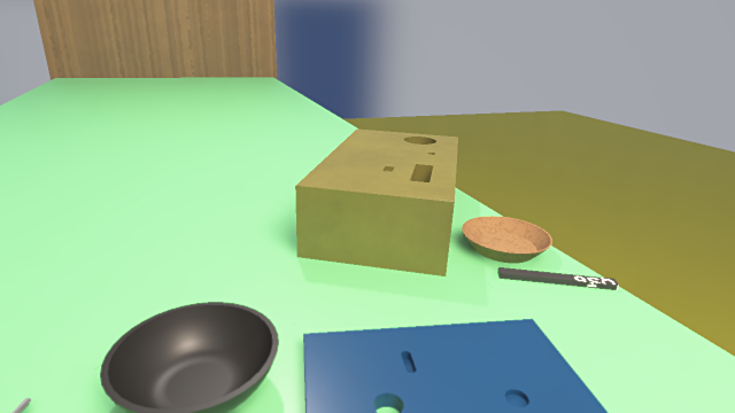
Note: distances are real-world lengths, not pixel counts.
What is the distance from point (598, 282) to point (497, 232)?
4 inches
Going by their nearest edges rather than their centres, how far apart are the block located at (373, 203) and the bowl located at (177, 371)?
4 inches
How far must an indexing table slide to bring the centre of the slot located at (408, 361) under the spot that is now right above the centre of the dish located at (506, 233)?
7 inches
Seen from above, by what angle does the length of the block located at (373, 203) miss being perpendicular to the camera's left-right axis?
10°
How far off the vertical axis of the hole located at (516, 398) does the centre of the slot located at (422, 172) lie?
7 inches
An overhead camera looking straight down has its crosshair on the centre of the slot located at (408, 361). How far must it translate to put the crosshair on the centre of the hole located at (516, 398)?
2 inches
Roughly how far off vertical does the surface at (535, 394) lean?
90°
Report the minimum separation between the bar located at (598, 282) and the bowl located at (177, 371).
7 inches
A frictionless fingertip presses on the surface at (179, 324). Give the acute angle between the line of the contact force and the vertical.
64°
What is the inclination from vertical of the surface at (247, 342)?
38°
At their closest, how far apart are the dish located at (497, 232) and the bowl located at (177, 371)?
7 inches
